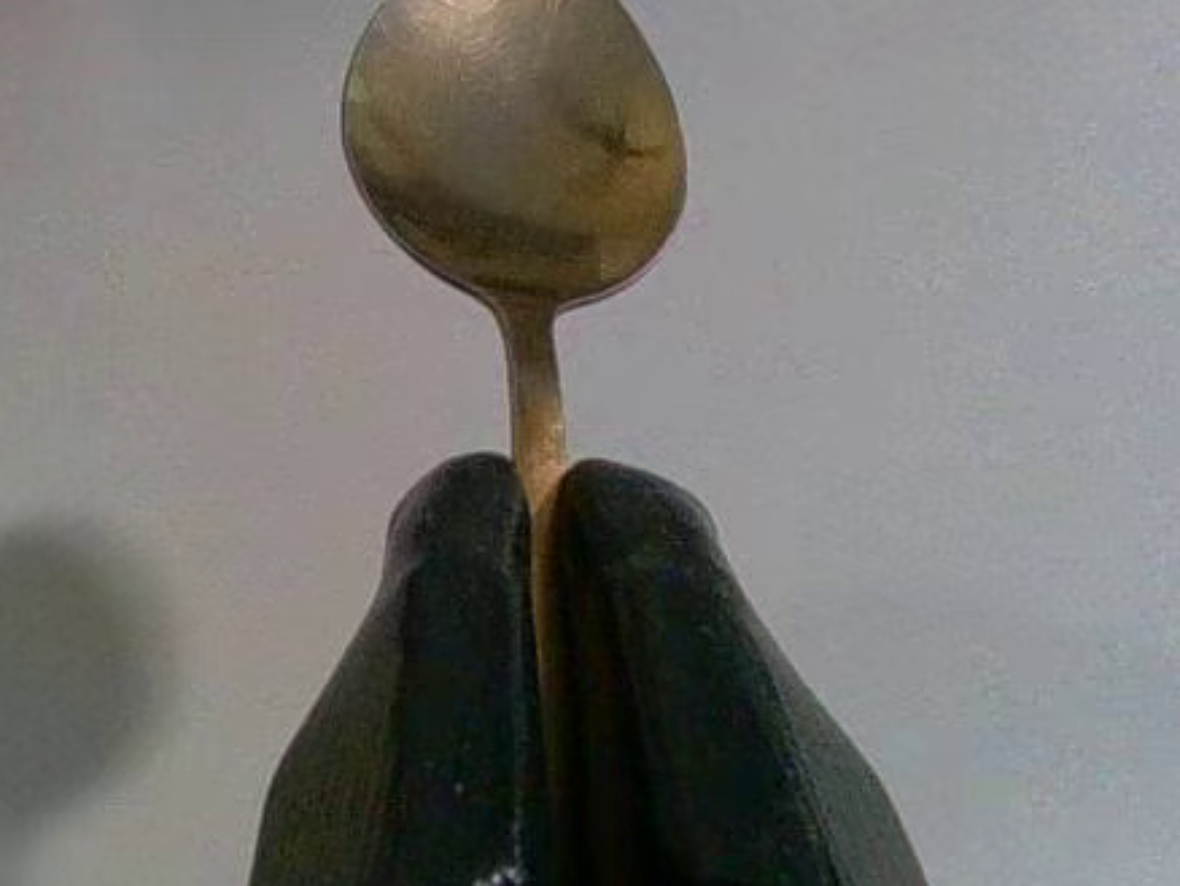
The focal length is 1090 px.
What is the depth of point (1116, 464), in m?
0.237
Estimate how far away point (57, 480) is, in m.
0.230
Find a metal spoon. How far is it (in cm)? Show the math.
Location: (513, 141)
Opposite edges: (433, 271), (679, 143)
Apparent size = sqrt((679 - 433)^2 + (271 - 143)^2) = 277 px
Actual size: about 3.4 cm
Distance from the camera = focal length * actual size / apparent size = 1090 * 3.4 / 277 = 13.4 cm
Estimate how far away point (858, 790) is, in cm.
6.4
